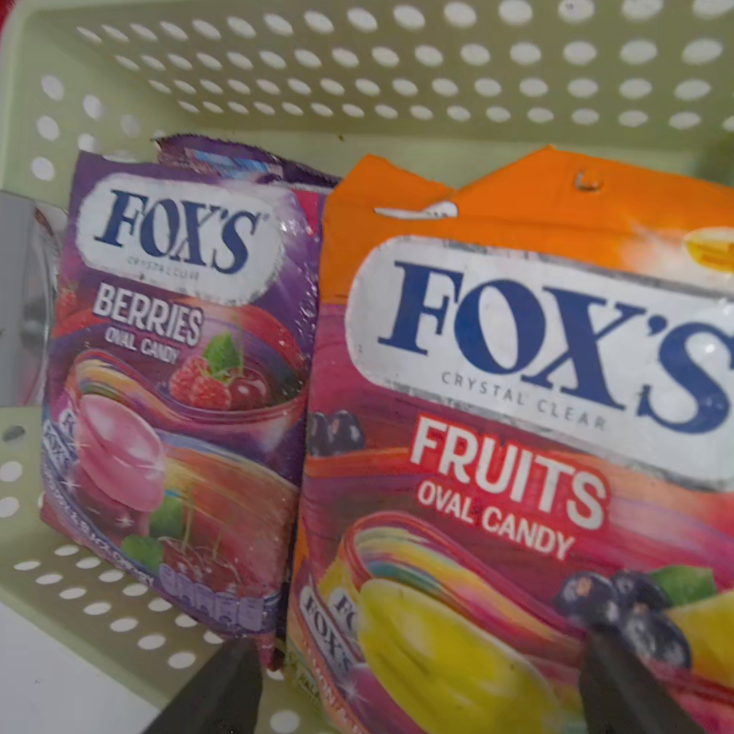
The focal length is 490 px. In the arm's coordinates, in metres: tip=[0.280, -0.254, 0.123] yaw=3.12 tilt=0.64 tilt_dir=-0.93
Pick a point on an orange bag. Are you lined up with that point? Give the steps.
Orange bag: pixel (562, 396)
Spot straight below the gripper: (431, 611)
Offset right in the image: about 0.029 m
Offset up in the image: about 0.046 m
Image right, in the arm's axes = (cos(yaw), sin(yaw)) = (cos(3.12), sin(3.12)) = (-1.000, 0.022)
Image up, in the arm's axes = (-sin(yaw), cos(yaw)) = (-0.022, -1.000)
Move = offset right * image right + offset up * image up = 0.029 * (-1.000, 0.022) + 0.046 * (-0.022, -1.000) = (-0.030, -0.045) m
Target = tip + move = (0.280, -0.254) + (-0.030, -0.045) = (0.250, -0.299) m
Length of the move = sqrt((-0.030)^2 + (-0.045)^2) = 0.054 m
Lined up (within 0.02 m)? 0.054 >= 0.02, so no
